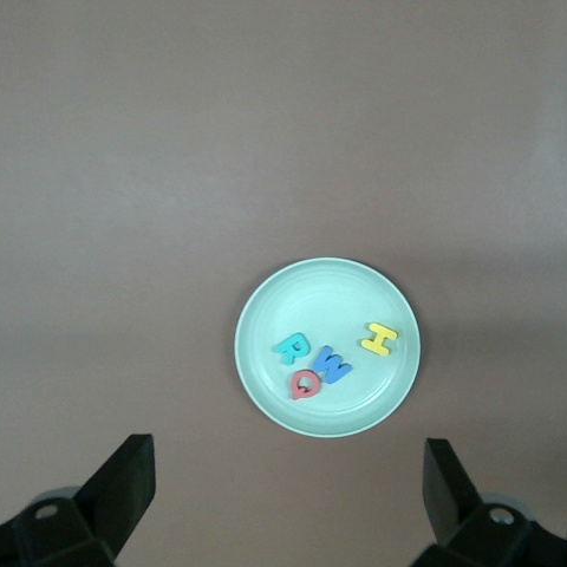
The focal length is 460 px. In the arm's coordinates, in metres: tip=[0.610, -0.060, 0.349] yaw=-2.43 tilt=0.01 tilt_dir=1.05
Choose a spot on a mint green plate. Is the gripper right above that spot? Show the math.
Mint green plate: at (327, 300)
Spot straight below the gripper: (314, 315)
Gap right in the picture ≈ 0.016 m
Gap up in the picture ≈ 0.017 m
Picture right, in the arm's axes = (cos(yaw), sin(yaw)) = (cos(-2.43), sin(-2.43)) = (-0.757, -0.653)
Picture up, in the arm's axes = (-sin(yaw), cos(yaw)) = (0.653, -0.757)
Move = gap right * picture right + gap up * picture up = 0.016 * (-0.757, -0.653) + 0.017 * (0.653, -0.757) = (-0.001, -0.023) m
Target = tip + move = (0.610, -0.060) + (-0.001, -0.023) = (0.609, -0.083) m
Distance to move = sqrt((-0.001)^2 + (-0.023)^2) = 0.023 m
Lined up (within 0.02 m)? 0.023 >= 0.02, so no
